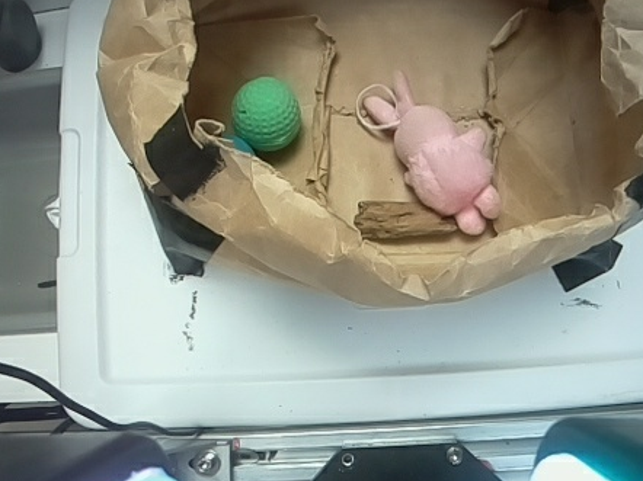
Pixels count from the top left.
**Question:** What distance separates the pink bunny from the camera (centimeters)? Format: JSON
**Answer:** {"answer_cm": 25.9}

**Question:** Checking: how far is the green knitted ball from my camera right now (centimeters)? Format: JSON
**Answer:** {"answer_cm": 25.9}

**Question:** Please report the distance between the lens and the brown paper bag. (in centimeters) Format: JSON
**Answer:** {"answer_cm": 29.3}

